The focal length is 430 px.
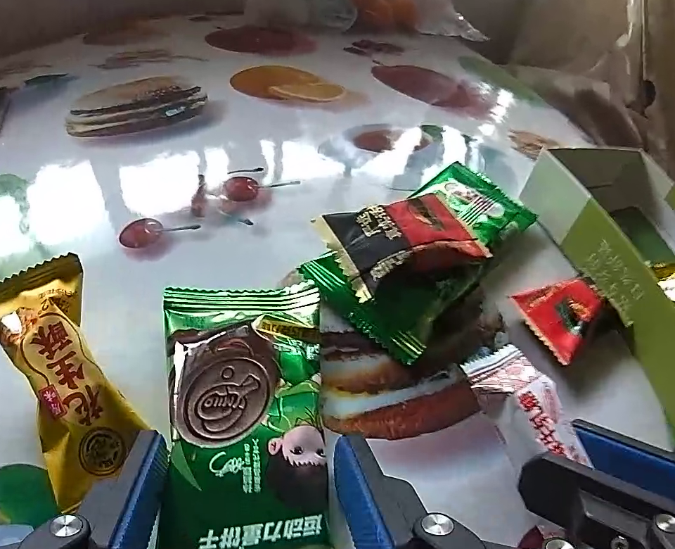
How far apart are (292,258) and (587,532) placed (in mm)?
142

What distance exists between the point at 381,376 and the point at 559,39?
0.718 metres

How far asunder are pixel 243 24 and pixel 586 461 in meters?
0.440

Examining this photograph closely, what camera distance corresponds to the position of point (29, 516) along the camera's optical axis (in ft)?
0.290

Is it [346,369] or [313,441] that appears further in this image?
[346,369]

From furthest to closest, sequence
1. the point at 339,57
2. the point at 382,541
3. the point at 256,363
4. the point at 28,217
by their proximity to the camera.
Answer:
the point at 339,57 → the point at 28,217 → the point at 256,363 → the point at 382,541

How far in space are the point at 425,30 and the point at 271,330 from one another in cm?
40.4

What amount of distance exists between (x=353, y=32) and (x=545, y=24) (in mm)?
409

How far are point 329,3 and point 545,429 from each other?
415 millimetres

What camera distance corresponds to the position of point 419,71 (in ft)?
1.146

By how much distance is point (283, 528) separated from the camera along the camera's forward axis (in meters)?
0.094

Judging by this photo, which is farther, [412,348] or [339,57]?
[339,57]

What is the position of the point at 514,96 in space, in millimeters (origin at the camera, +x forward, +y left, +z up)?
(360, -172, 168)

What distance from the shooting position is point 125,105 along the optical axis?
244 millimetres

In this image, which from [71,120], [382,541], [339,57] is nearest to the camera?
[382,541]

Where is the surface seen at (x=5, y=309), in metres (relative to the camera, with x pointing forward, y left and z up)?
(0.104, 0.100, -0.008)

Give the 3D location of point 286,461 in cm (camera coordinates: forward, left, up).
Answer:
(10.5, 1.2, -4.9)

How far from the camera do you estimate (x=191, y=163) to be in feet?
0.678

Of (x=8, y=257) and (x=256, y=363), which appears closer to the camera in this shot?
(x=256, y=363)

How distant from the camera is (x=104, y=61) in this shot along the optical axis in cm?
29.7

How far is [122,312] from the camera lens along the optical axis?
143 millimetres

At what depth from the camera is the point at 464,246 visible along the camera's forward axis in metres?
0.169

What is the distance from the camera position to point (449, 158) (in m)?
0.251
